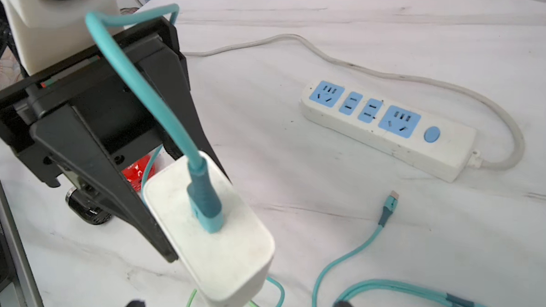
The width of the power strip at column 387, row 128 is 2 inches.
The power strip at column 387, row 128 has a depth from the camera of 14 inches.
